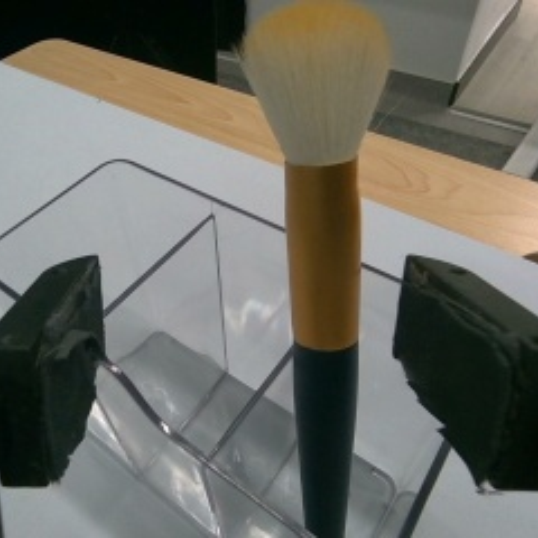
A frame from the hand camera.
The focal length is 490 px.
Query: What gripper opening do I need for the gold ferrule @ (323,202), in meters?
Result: 0.016m
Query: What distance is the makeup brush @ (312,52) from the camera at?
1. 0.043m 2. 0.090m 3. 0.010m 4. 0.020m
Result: 2
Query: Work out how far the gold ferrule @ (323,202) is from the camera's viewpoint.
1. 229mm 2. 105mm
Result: 2
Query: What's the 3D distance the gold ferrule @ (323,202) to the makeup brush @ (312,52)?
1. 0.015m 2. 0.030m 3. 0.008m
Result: 2
